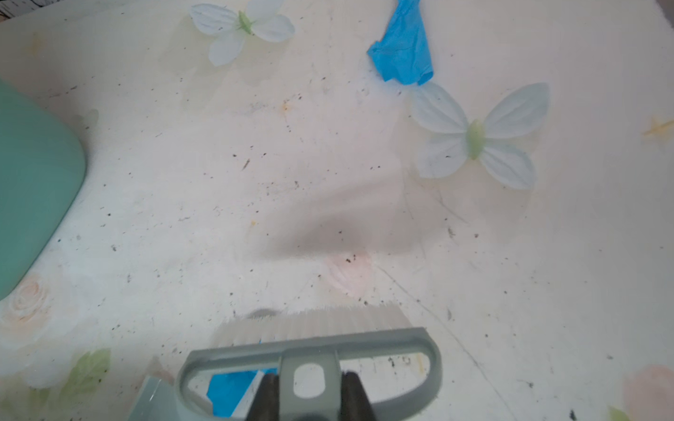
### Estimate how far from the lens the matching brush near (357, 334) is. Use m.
approx. 0.11 meters

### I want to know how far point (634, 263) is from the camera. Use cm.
approx. 23 centimeters

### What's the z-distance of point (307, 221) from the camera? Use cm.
approx. 25 centimeters

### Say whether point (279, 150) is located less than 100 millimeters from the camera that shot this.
no

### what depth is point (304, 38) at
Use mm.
approx. 300 millimeters

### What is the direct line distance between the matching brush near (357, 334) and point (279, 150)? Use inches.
approx. 8 inches

